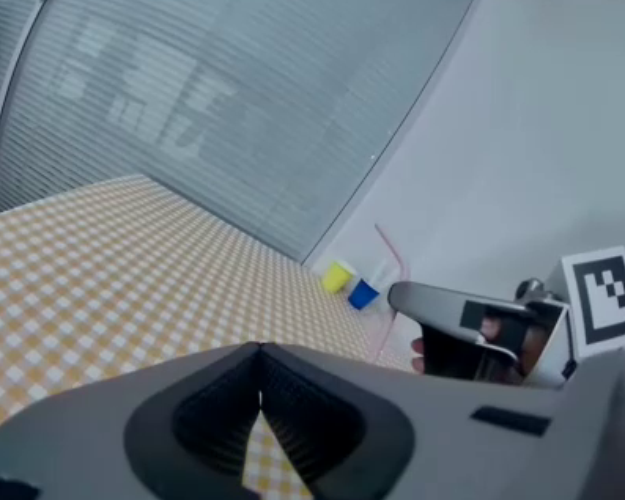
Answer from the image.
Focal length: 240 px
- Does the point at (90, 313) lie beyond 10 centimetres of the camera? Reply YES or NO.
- YES
